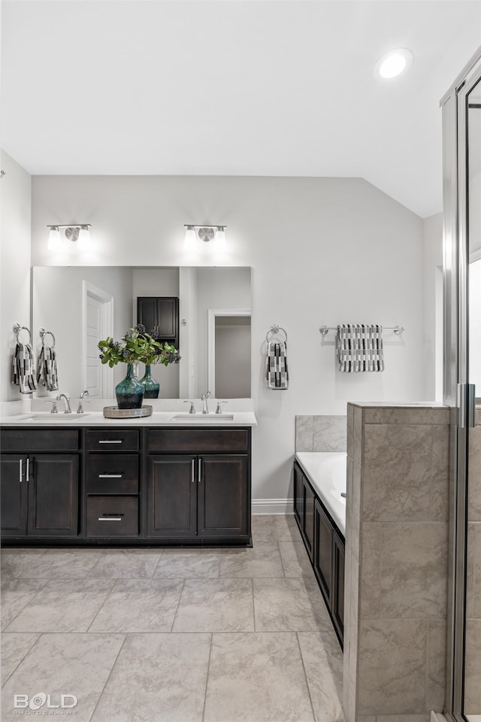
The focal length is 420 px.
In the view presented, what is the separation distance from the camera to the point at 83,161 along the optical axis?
312 cm

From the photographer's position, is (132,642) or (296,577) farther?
(296,577)

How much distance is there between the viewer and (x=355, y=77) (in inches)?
89.7

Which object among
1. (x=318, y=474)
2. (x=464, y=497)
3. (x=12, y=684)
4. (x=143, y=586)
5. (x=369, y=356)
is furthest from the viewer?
(x=369, y=356)

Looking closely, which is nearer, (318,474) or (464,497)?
(464,497)

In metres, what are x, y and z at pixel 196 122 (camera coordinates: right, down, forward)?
(-0.28, -1.53, 2.68)

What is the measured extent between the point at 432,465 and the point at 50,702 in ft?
5.18

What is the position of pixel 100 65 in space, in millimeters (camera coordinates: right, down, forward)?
(-741, -1559, 2211)

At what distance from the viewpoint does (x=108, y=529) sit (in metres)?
2.71

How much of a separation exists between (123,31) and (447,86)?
5.70 feet

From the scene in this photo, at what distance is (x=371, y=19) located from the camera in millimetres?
1922

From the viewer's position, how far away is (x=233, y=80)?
7.55 feet

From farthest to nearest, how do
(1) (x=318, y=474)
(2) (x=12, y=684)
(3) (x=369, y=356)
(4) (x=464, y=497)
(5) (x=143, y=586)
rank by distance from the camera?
(3) (x=369, y=356), (1) (x=318, y=474), (5) (x=143, y=586), (2) (x=12, y=684), (4) (x=464, y=497)

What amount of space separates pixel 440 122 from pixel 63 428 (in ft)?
9.93

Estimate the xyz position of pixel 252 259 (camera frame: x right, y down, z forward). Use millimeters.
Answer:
(100, -811, 3357)

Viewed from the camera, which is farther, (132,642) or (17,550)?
(17,550)

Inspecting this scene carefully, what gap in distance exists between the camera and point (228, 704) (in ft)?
4.91

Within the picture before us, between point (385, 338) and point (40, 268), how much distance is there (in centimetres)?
281

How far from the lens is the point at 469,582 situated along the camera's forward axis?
4.08 feet

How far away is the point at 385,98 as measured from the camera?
2.42m

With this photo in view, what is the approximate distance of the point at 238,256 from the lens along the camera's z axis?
336cm

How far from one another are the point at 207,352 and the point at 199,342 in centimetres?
10

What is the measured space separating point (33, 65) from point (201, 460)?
2.42 metres
